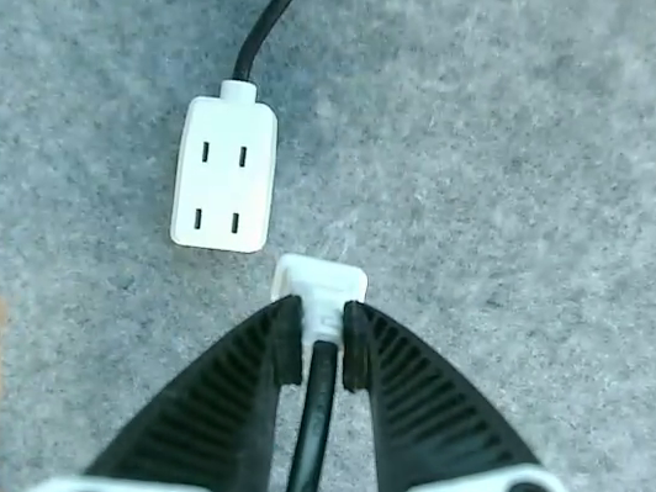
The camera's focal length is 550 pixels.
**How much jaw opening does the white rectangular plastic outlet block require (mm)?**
32

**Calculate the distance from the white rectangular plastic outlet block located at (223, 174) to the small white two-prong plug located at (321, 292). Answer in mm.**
67

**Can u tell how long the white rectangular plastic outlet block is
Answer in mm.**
57

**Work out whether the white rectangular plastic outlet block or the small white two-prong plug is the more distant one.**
white rectangular plastic outlet block

